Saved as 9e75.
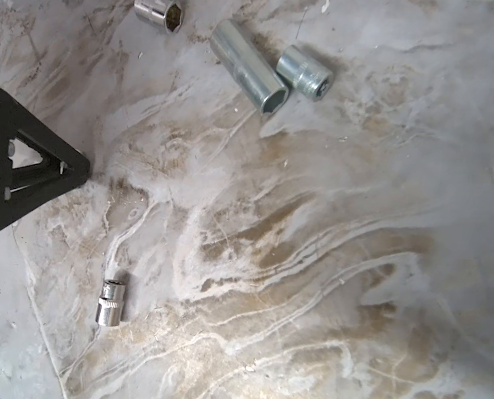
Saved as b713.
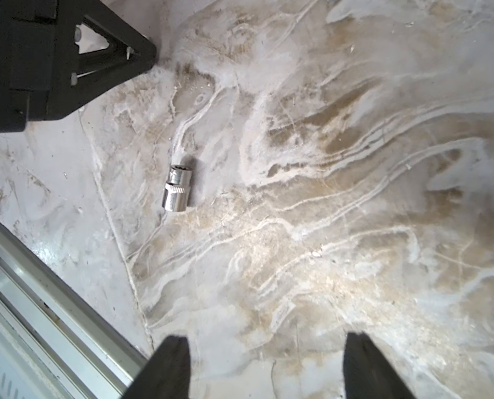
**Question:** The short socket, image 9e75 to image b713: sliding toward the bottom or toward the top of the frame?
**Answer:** Toward the top.

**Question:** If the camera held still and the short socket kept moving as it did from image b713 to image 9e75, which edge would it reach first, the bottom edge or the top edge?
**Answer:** The bottom edge.

